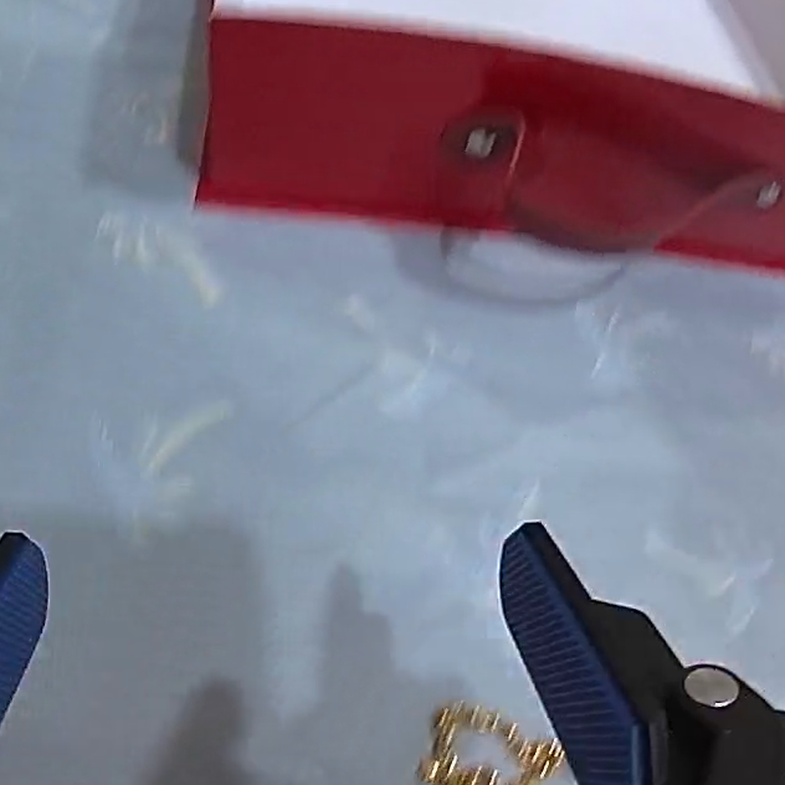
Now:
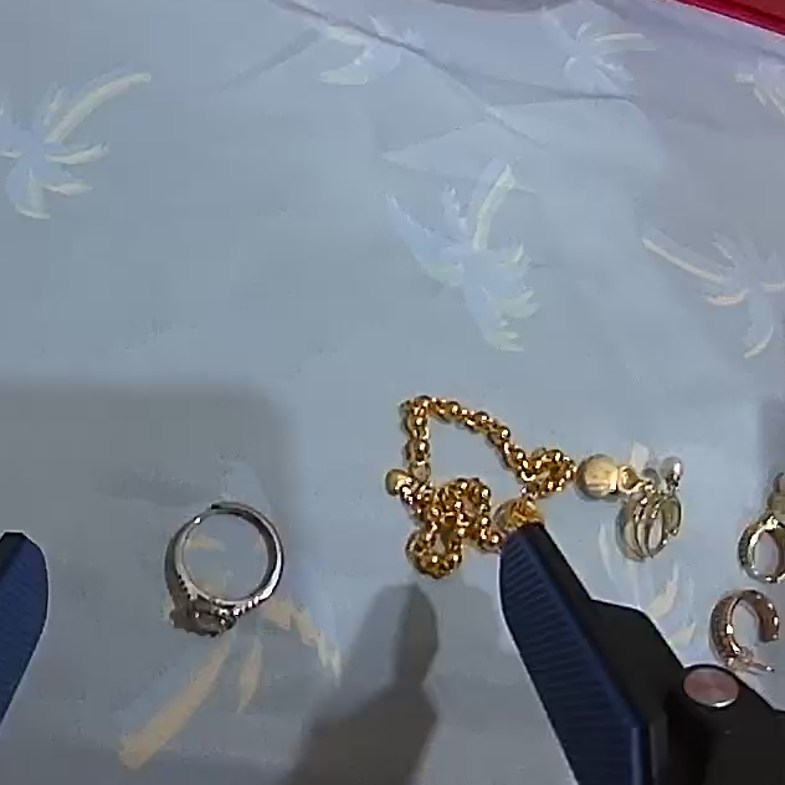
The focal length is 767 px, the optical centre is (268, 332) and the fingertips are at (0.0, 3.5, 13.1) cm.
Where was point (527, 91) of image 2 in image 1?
[558, 404]
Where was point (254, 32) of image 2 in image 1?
[320, 360]
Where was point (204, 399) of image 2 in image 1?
[279, 709]
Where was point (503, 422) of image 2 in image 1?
[510, 720]
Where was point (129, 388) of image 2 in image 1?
[221, 699]
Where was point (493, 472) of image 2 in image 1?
[501, 760]
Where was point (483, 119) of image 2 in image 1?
[517, 442]
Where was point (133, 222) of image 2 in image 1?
[221, 557]
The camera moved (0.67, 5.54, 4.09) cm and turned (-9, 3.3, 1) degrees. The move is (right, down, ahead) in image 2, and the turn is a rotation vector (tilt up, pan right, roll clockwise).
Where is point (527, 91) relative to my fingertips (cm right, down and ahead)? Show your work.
Same point in image 1: (558, 404)
Lens distortion: too large to triangulate
Estimated depth: about 21.2 cm
Right of the camera: about 7.7 cm
Down from the camera: about -7.2 cm
From the fingertips = (right, down, depth) - fingertips = (7.7, -7.2, 21.2) - (0.0, 3.5, 13.1) = (7.7, -10.7, 8.1) cm
If I closed now, would that point be between the fingertips? no
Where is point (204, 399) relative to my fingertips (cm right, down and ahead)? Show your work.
Same point in image 1: (279, 709)
Lens distortion: too large to triangulate
Estimated depth: about 15.4 cm
Right of the camera = (x - centre x) * depth / focal length = (204 - 268) * 15.4 / 767 = -1.3 cm
Down from the camera = (y - centre y) * depth / focal length = (399 - 332) * 15.4 / 767 = 1.3 cm
From the fingertips = (right, down, depth) - fingertips = (-1.3, 1.3, 15.4) - (0.0, 3.5, 13.1) = (-1.3, -2.2, 2.3) cm
If I closed now, would that point be between the fingertips? no
